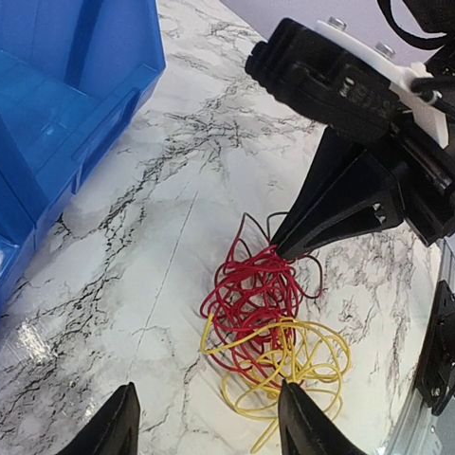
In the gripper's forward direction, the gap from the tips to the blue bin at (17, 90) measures 17.0 centimeters.
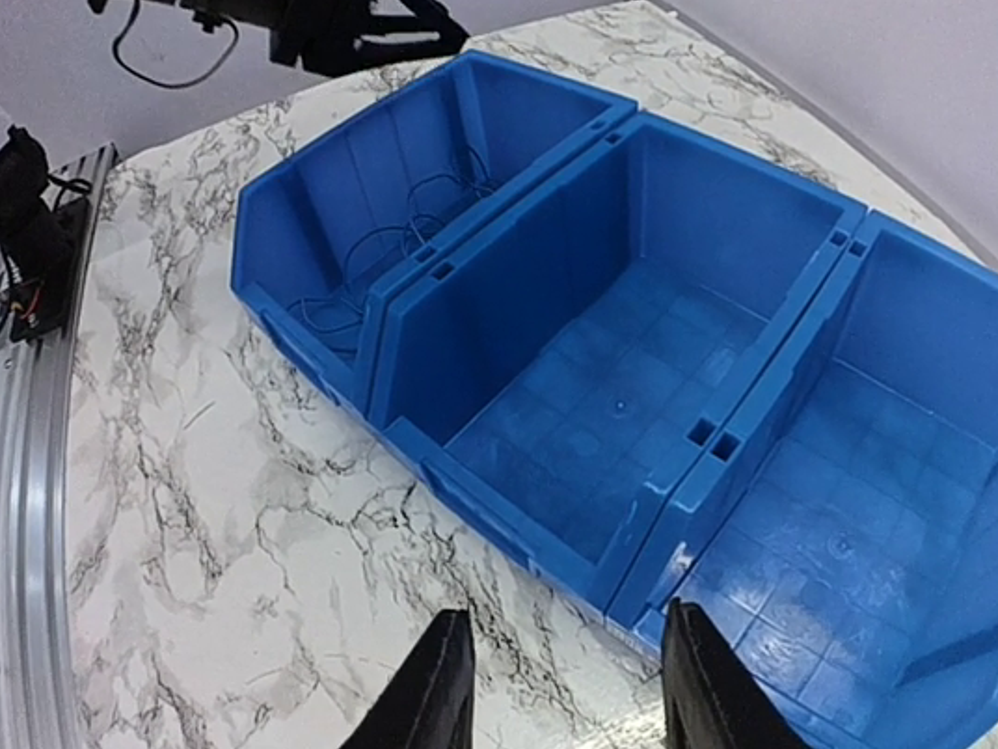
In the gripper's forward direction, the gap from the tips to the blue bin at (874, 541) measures 15.8 centimeters.
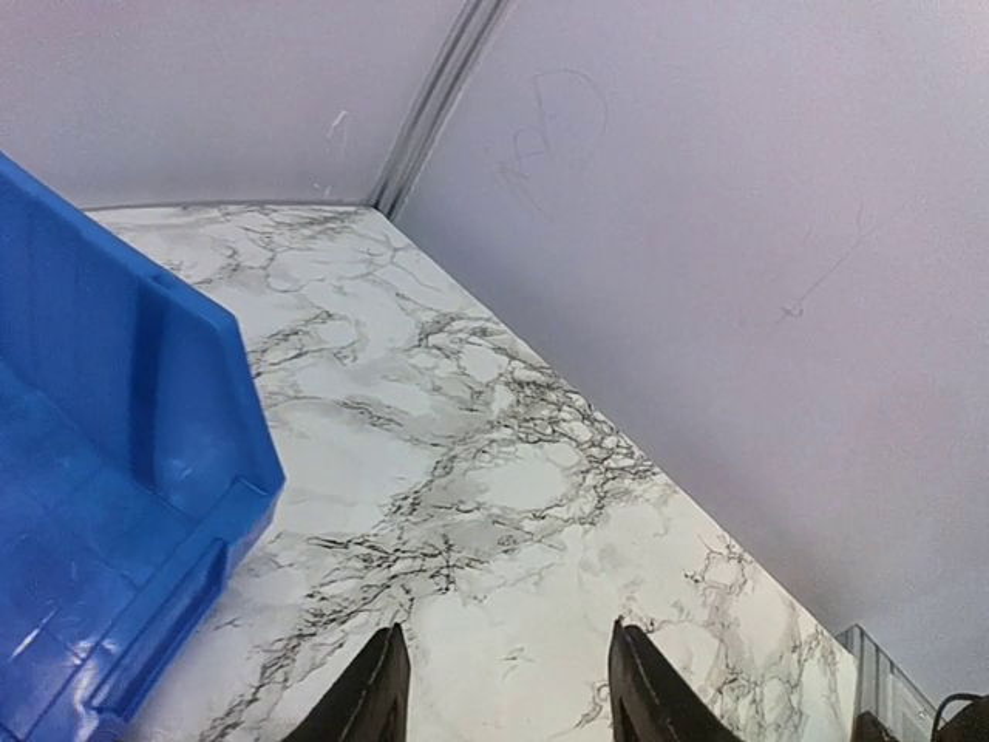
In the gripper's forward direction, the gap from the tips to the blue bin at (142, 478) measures 9.7 centimeters.
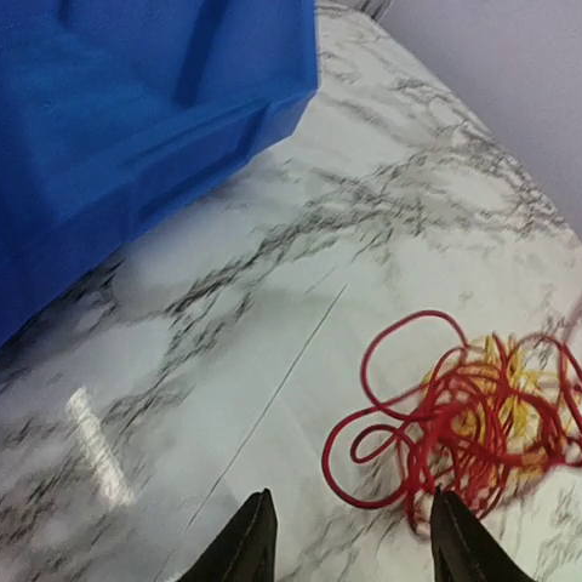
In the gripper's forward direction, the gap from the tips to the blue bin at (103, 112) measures 13.5 centimeters.
